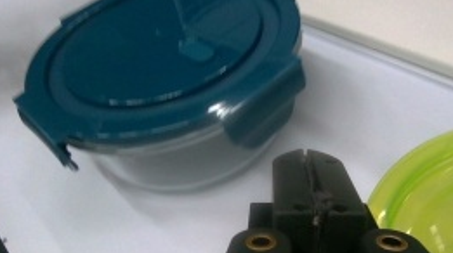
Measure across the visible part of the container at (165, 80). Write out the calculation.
Physical span: about 13.8 cm
Opposite edges: (22, 94), (302, 71)
Span in the image = sqrt((302 - 22)^2 + (94 - 71)^2) = 281 px
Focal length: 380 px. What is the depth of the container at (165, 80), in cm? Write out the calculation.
Distance = focal length * physical span / span in the image = 380 * 13.8 / 281 = 18.7 cm
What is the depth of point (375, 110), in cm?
23.5
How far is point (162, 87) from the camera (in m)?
0.171
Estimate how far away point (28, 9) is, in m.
0.402
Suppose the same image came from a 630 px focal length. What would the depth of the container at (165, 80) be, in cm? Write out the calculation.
Distance = focal length * physical span / span in the image = 630 * 13.8 / 281 = 30.9 cm
